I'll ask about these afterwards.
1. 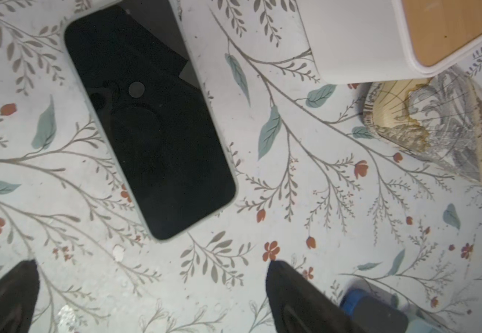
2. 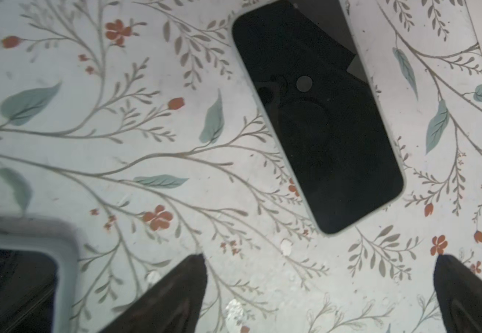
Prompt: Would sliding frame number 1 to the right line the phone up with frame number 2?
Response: yes

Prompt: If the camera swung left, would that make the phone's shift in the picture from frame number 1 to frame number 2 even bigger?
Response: yes

